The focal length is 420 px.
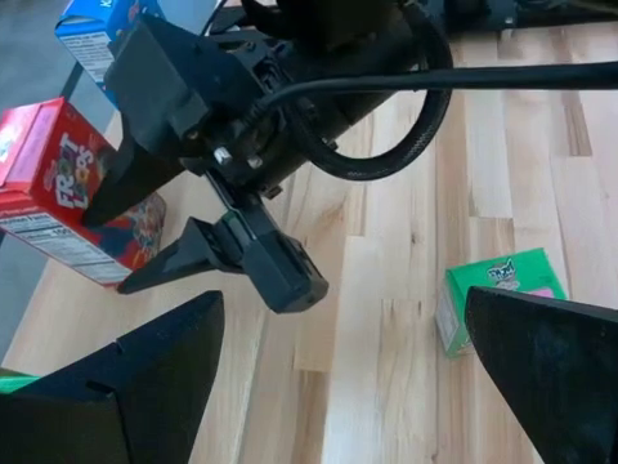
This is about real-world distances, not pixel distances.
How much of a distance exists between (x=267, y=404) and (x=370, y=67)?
327 mm

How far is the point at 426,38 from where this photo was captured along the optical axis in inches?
7.38

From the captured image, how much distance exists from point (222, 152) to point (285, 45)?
0.07 m

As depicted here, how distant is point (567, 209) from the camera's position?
43.7cm

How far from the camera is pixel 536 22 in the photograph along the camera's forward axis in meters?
0.56

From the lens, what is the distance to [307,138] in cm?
19.5

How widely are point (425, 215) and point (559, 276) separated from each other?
14.3 cm

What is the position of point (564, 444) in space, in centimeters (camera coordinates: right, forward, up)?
(4.5, 7.3, -3.7)

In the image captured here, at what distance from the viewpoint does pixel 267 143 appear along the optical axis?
0.644 ft

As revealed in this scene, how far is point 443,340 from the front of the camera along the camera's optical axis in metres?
0.39

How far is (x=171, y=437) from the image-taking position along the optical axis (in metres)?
0.08

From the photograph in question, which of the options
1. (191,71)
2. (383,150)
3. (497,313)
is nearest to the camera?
(497,313)

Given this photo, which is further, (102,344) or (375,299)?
(375,299)

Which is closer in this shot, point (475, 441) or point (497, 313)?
point (497, 313)

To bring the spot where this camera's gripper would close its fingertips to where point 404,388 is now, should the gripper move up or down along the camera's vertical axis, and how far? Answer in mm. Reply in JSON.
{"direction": "down", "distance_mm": 125}

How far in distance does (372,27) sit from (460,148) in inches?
14.24

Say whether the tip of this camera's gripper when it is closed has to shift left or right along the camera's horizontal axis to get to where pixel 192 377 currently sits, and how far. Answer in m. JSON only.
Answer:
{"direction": "left", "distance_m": 0.033}

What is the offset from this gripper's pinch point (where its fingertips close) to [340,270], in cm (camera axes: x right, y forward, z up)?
(2.5, 34.5, -2.1)

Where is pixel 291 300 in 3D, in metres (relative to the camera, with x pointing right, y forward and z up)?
(-0.008, 0.185, -0.031)

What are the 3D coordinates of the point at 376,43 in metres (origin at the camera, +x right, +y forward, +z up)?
(0.031, 0.190, 0.086)

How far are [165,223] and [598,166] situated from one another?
45.2cm

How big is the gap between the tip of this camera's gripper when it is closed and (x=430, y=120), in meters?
0.11

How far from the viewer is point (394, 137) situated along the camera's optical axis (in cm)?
52.7

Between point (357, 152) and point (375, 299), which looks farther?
point (357, 152)

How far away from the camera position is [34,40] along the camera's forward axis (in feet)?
7.45

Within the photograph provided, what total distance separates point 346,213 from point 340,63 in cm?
30.0

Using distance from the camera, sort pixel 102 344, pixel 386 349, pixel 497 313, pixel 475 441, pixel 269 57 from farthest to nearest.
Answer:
pixel 386 349 → pixel 475 441 → pixel 102 344 → pixel 269 57 → pixel 497 313
